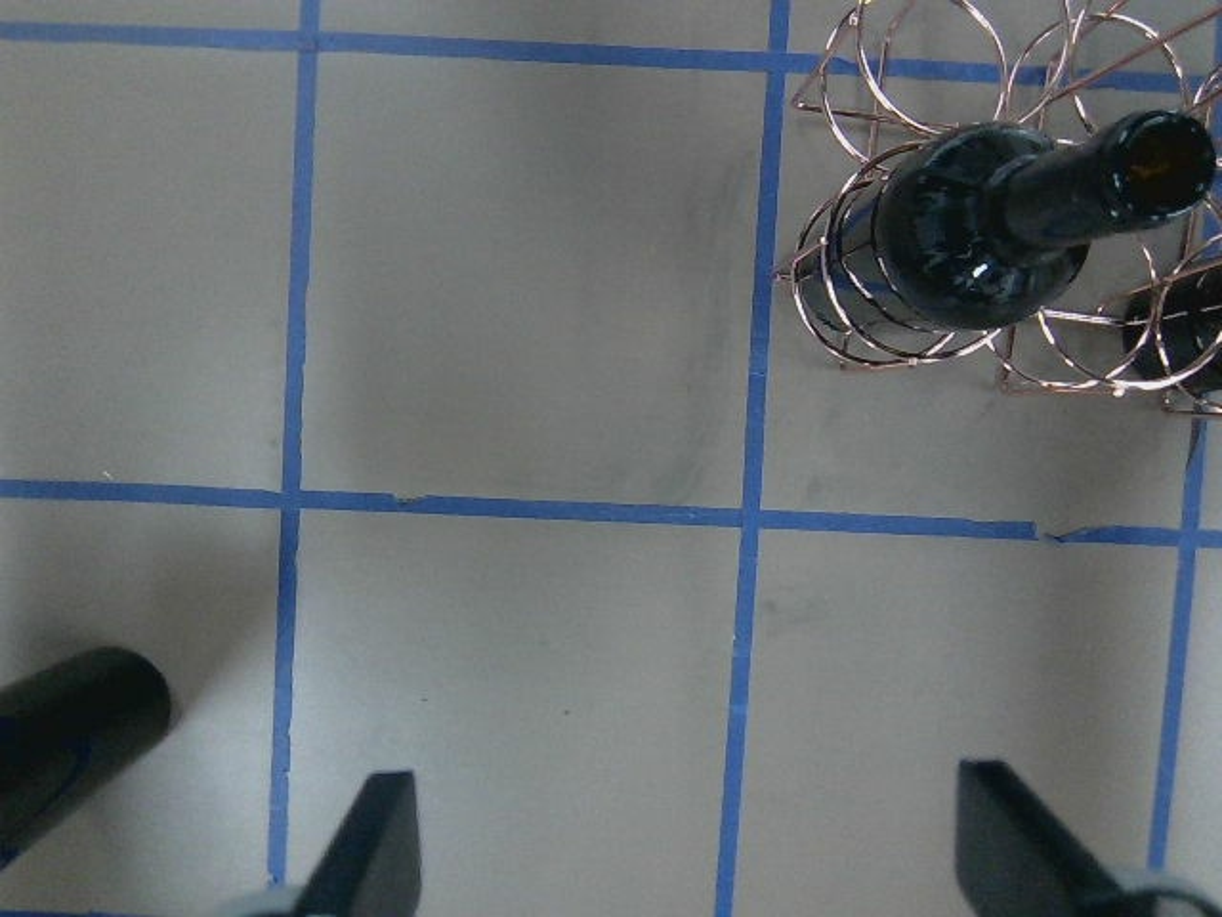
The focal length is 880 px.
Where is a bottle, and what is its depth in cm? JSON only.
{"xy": [978, 230], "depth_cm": 27.5}
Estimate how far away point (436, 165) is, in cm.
45.7
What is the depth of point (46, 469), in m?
0.464
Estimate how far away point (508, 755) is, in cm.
47.6
